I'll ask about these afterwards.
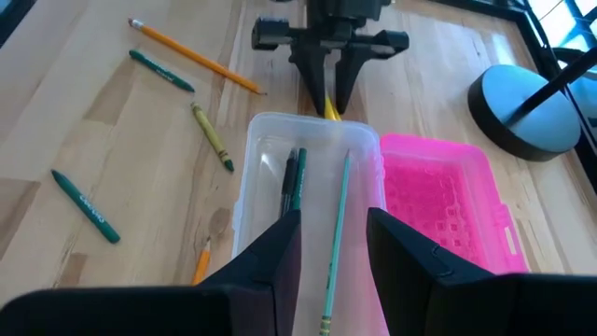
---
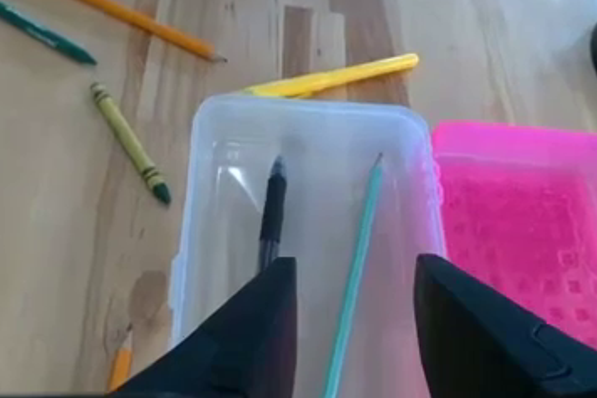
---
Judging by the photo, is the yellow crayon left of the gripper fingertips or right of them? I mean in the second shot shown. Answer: Left
